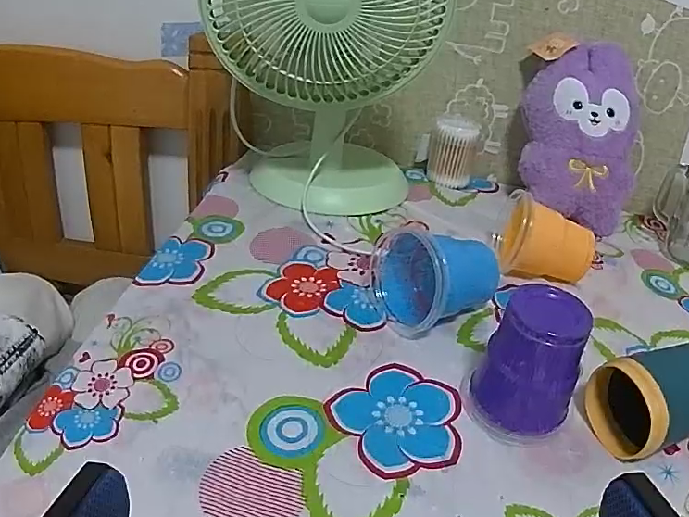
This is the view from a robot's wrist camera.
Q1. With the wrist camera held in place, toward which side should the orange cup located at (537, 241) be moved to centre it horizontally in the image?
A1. left

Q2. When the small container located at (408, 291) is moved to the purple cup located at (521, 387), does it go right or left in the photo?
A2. right

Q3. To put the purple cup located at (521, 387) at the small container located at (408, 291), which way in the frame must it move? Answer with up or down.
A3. up

